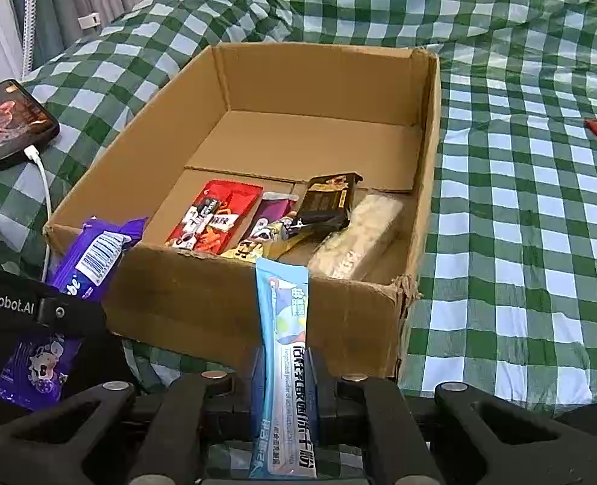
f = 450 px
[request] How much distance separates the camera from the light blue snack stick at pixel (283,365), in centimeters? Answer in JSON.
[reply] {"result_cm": 12.5}
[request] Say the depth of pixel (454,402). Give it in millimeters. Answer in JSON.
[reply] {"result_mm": 82}
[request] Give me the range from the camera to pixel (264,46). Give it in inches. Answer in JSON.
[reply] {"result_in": 20.1}
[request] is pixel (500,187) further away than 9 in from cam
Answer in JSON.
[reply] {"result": true}
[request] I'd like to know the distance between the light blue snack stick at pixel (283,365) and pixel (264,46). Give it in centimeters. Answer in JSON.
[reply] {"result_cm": 47.3}
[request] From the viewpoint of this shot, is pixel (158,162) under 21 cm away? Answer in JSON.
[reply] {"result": false}
